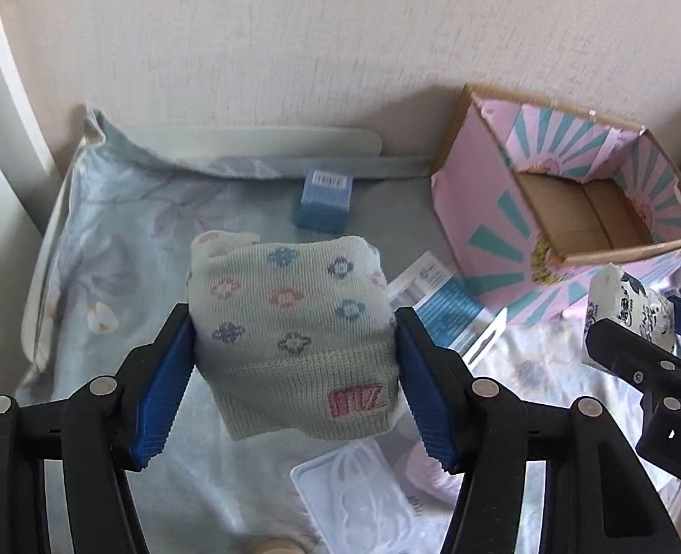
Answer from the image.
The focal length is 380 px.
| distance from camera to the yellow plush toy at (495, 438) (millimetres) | not in frame |
| closer to camera (the surface at (398, 442) vs the surface at (362, 369)) | surface at (362, 369) |
| pixel of the floral bedsheet | (122, 241) |
| pixel of the red woven label | (357, 401) |
